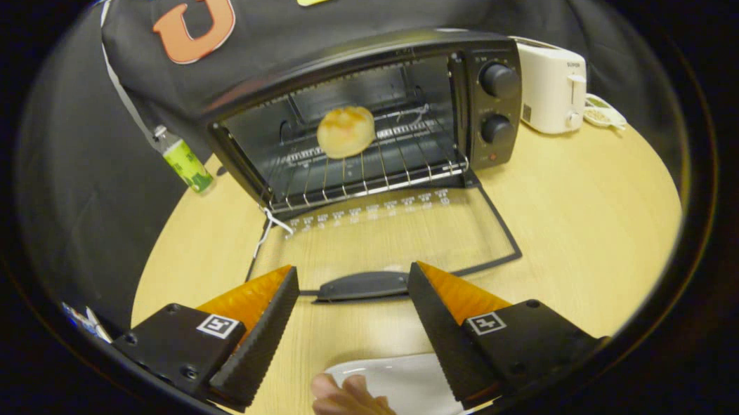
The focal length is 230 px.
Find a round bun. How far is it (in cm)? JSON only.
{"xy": [346, 131], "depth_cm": 24.1}
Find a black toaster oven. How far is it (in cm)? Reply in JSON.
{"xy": [495, 98], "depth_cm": 17.5}
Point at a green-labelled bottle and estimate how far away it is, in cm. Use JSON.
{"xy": [184, 160], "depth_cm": 37.7}
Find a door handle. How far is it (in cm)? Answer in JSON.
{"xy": [362, 286], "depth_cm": 15.4}
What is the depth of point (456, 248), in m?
0.199
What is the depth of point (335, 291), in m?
0.158
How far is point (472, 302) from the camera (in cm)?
8.2
